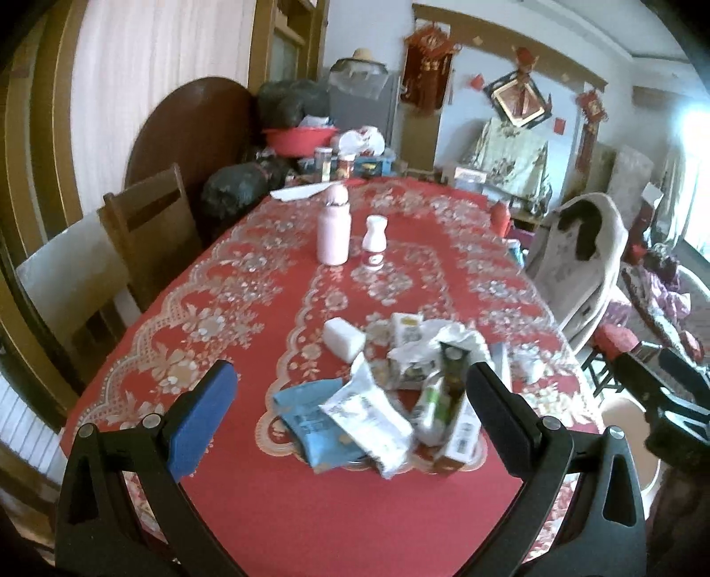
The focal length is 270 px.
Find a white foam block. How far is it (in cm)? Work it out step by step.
Pixel: (344, 339)
Edge pixels: (323, 326), (361, 351)
Size in pixels = sqrt((361 - 323)^2 + (351 - 326)^2) = 45 px
Real size ≈ 6.3 cm
Distance = focal length * real size / size in pixels = 270 * 6.3 / 45 = 37.8 cm
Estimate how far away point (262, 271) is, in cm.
53.9
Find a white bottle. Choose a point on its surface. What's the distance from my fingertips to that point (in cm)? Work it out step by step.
Where the fingertips would meet: at (350, 361), depth ≈ 13.1 cm
White bottle: at (376, 241), depth ≈ 54.2 cm
Forward = object depth - fingertip depth = 54.2 - 13.1 = 41.1 cm
Right of the fingertips ≈ 5.0 cm
Down from the fingertips ≈ -13.3 cm
Straight-line distance = sqrt(forward^2 + right^2 + down^2) = sqrt(41.1^2 + 5.0^2 + (-13.3)^2) = 43.5 cm
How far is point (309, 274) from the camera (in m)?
0.543
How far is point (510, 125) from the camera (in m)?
2.107
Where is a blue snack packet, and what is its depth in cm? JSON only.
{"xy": [329, 447], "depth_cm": 25.1}
